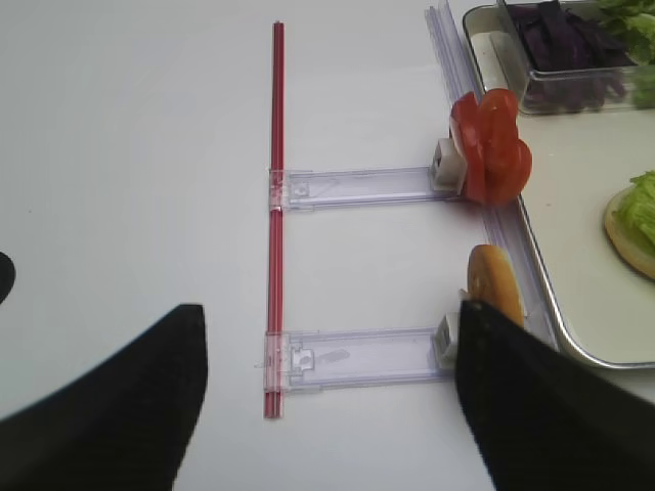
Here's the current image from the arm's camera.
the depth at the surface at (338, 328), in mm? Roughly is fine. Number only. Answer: 345
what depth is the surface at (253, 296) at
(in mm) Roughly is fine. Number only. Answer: 359
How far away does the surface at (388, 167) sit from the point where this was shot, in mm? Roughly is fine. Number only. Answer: 422
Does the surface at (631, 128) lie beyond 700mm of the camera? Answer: No.
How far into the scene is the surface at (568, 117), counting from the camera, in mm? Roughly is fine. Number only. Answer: 448
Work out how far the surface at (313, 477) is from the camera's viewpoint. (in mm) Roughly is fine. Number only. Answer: 295
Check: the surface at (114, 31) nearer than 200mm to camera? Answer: No.
